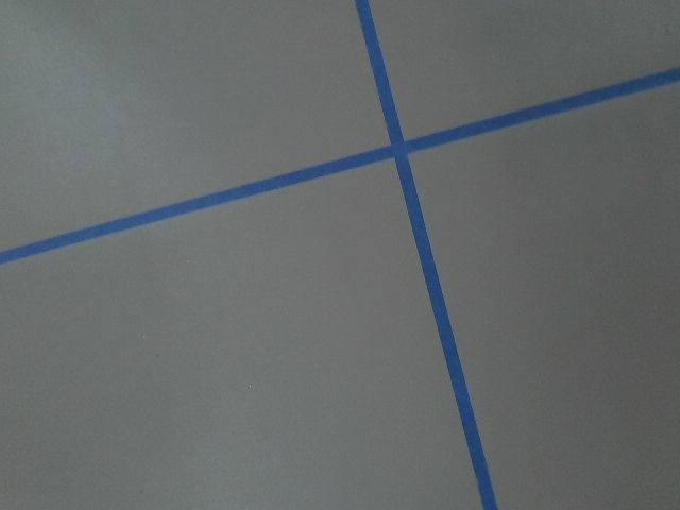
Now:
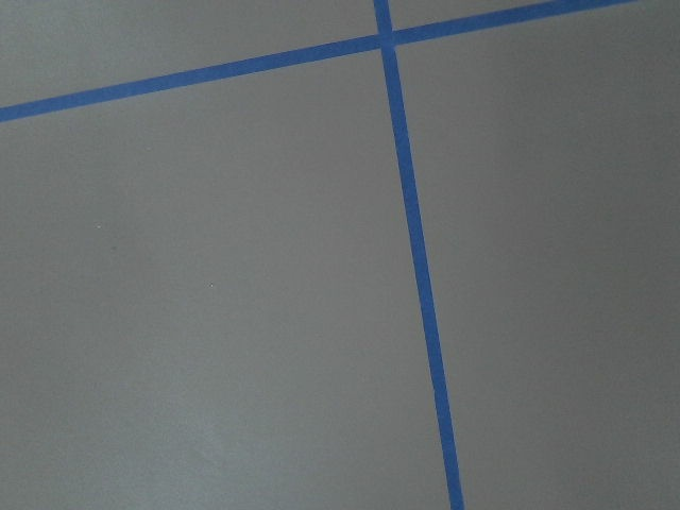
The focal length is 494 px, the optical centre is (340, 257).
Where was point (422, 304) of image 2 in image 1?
[457, 392]
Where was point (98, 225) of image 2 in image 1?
[144, 336]
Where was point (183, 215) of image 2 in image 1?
[222, 320]
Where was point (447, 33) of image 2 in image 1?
[453, 139]
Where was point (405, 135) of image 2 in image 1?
[424, 232]
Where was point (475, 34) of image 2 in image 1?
[479, 137]
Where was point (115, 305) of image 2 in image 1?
[160, 412]
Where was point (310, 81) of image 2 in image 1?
[332, 190]
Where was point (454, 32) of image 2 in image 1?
[459, 137]
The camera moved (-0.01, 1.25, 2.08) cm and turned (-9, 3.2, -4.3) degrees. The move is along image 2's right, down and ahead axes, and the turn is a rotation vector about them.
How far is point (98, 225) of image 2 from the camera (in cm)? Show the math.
In image 1: (144, 336)
Lens distortion: small
With the camera's turn undone = (144, 336) rotated by (9, -3.2, 4.3) degrees = (111, 243)
Shift in y = 243 − 225 = 18 px
Pixels from centre = 243 − 257 = -14 px
Depth = (focal length × move down − pixels from centre × move ahead) ÷ shift = (494 × 1.25 − (-14) × 2.08) ÷ 18 = (617.5 − (-29.12)) ÷ 18 = 646.62 ÷ 18 = 35.9 cm
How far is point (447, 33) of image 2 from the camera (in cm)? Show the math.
In image 1: (453, 139)
Lens distortion: small
With the camera's turn undone = (453, 139) rotated by (9, -3.2, 4.3) degrees = (441, 63)
Shift in y = 63 − 33 = 30 px
Pixels from centre = 63 − 257 = -194 px
Depth = (focal length × move down − pixels from centre × move ahead) ÷ shift = (494 × 1.25 − (-194) × 2.08) ÷ 30 = (617.5 − (-403.52)) ÷ 30 = 1021.02 ÷ 30 = 34.0 cm
